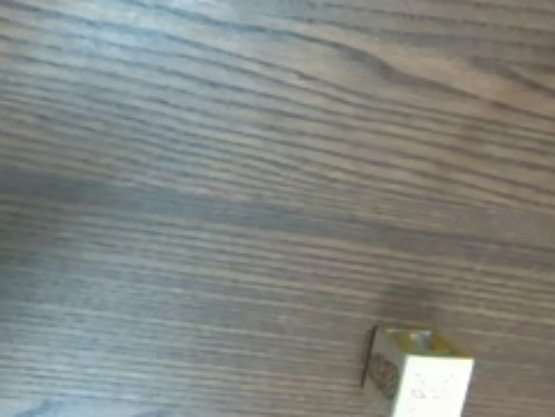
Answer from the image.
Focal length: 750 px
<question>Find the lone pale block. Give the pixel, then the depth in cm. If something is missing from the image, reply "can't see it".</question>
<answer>x=422, y=385, 31 cm</answer>
